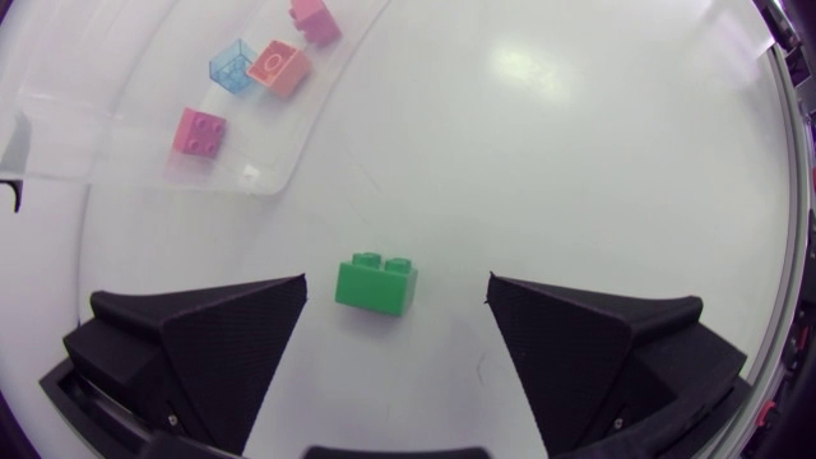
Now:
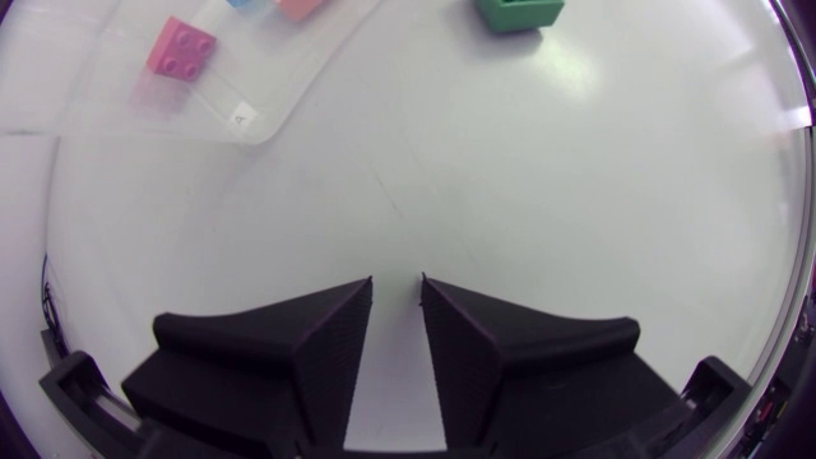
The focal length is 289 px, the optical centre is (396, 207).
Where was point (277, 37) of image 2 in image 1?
[272, 113]
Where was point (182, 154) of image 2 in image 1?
[214, 213]
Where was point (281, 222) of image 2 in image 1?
[299, 248]
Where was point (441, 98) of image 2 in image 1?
[396, 134]
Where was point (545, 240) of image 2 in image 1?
[496, 218]
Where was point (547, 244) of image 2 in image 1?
[499, 220]
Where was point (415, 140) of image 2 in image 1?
[383, 168]
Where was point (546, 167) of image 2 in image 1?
[484, 163]
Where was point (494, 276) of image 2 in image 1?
[462, 254]
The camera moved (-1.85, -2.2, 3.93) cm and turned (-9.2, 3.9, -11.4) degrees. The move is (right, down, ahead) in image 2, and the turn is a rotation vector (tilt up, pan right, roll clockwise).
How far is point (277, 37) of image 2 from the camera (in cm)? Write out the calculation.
Same point in image 1: (272, 113)
Lens distortion: too large to triangulate
Depth by eye ≈ 12.5 cm
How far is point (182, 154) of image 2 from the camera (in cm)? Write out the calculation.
Same point in image 1: (214, 213)
Lens distortion: too large to triangulate
Depth by eye ≈ 13.5 cm
